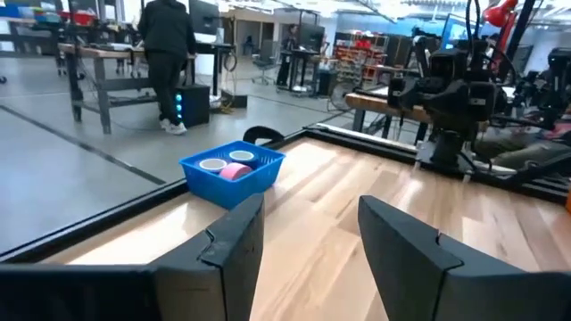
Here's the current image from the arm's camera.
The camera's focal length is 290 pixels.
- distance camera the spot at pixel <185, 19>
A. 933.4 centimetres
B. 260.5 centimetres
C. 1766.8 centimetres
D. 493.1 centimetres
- B. 260.5 centimetres
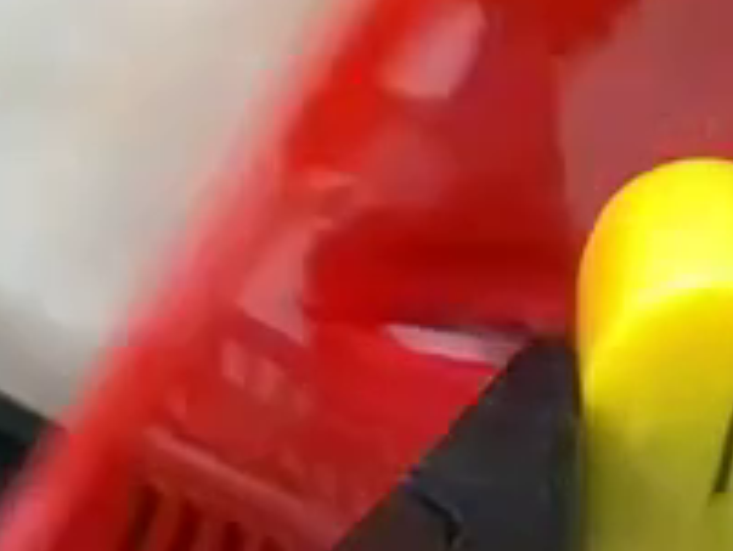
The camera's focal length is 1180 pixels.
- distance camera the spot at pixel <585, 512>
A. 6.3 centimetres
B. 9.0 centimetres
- B. 9.0 centimetres
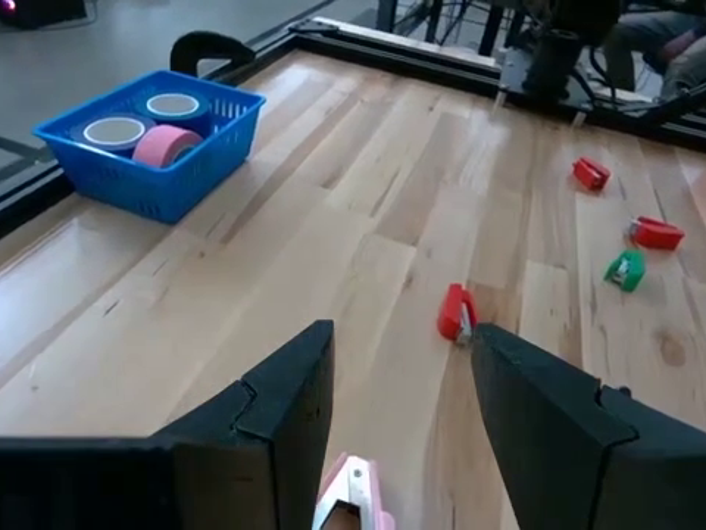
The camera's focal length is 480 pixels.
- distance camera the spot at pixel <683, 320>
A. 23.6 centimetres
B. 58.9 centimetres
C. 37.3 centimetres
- C. 37.3 centimetres
